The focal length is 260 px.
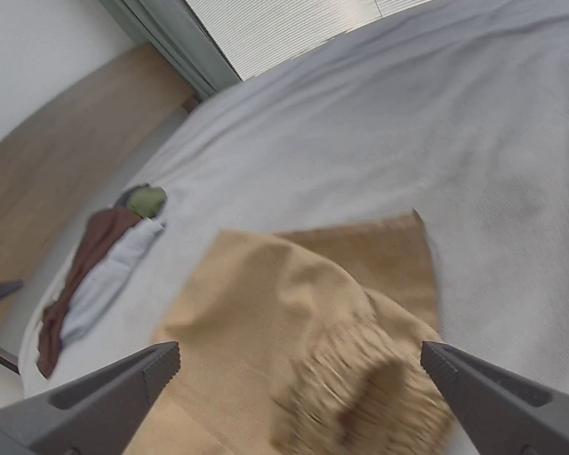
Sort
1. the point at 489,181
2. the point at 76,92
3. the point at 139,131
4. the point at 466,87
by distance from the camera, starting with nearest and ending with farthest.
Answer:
the point at 489,181 < the point at 466,87 < the point at 76,92 < the point at 139,131

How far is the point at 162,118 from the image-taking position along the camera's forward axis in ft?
3.789

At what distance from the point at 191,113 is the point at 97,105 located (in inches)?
19.18

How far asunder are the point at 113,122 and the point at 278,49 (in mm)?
831

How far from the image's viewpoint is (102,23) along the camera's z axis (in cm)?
95.7

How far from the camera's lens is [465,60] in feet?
0.923

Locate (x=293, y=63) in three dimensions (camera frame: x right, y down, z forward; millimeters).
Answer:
(27, -597, 853)

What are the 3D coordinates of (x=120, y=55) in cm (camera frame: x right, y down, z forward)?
(-79.8, -80.2, 98.4)

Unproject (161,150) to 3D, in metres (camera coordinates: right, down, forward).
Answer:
(-0.518, -0.315, 1.017)

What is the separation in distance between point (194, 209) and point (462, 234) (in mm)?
390

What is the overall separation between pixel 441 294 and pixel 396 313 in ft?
0.127

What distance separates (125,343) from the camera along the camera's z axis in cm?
30.1

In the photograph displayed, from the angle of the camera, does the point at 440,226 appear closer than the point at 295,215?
Yes

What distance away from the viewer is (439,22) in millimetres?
439

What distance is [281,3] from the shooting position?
3.067 feet

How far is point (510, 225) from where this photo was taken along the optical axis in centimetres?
13.3

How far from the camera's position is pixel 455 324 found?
12.5 centimetres

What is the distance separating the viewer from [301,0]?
905 mm

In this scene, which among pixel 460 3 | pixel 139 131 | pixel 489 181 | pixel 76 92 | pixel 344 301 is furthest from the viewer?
pixel 139 131

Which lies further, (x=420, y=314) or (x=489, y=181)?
(x=489, y=181)

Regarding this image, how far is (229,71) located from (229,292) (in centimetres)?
134.5

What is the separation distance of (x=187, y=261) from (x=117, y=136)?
96.5cm

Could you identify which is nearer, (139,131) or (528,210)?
(528,210)
